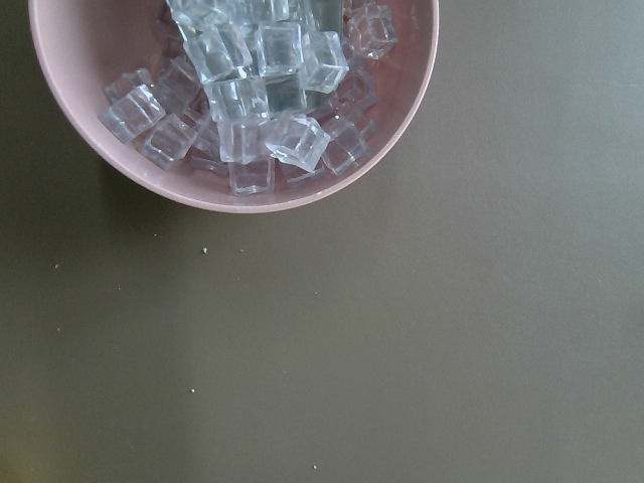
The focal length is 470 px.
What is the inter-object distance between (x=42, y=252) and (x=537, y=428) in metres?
0.385

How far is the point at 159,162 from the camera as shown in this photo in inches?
10.42

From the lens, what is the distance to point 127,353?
0.323m

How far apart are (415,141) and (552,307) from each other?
0.549 ft

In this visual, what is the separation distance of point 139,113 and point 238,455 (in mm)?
242

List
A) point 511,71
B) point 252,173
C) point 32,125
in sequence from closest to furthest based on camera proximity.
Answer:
point 252,173 < point 32,125 < point 511,71

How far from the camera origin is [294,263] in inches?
13.14

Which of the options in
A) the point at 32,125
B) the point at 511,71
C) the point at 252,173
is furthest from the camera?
the point at 511,71

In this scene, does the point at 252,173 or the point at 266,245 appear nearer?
the point at 252,173

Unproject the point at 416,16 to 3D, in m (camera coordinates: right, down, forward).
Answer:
(0.051, -0.122, 0.255)

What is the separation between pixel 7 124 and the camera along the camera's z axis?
30.7cm

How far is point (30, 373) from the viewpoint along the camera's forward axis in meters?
0.315

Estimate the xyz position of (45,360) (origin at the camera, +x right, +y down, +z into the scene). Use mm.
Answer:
(-189, 82, 316)

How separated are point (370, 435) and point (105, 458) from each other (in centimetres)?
18.9

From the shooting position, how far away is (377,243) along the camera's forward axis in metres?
0.341

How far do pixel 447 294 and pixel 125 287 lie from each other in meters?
0.231

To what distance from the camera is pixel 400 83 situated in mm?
268

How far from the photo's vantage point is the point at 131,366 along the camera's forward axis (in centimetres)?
32.3

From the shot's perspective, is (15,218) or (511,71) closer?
(15,218)

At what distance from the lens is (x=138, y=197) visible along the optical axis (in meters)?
0.319

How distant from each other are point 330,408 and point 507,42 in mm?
301

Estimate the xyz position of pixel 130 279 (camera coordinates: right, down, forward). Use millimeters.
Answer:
(-133, 27, 321)
